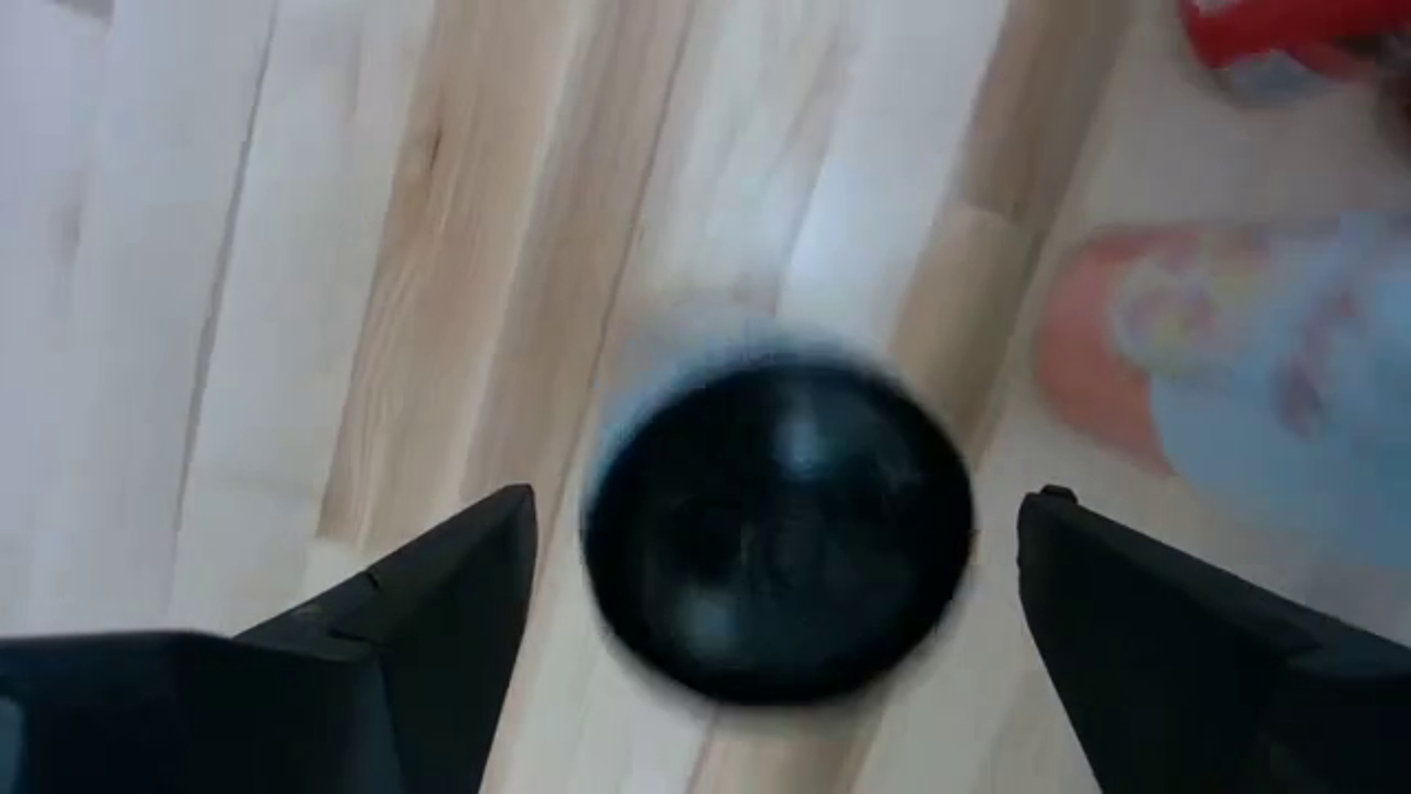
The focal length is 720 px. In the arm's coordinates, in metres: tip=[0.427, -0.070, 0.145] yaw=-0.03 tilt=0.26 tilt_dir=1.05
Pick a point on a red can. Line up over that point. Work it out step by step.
Red can: at (1282, 47)
Going straight down, the gripper lands at: (784, 522)
Offset right in the picture ≈ 0.135 m
Offset up in the picture ≈ 0.095 m
Picture right, in the arm's axes = (cos(yaw), sin(yaw)) = (cos(-0.03), sin(-0.03)) = (1.000, -0.030)
Picture up, in the arm's axes = (-sin(yaw), cos(yaw)) = (0.030, 1.000)
Move = offset right · picture right + offset up · picture up = 0.135 · (1.000, -0.030) + 0.095 · (0.030, 1.000) = (0.138, 0.091) m
New position = tip + move = (0.427, -0.070) + (0.138, 0.091) = (0.565, 0.021) m
Length of the move = √(0.138² + 0.091²) = 0.165 m
Already lined up (within 0.02 m)? 0.165 ≥ 0.02, so no
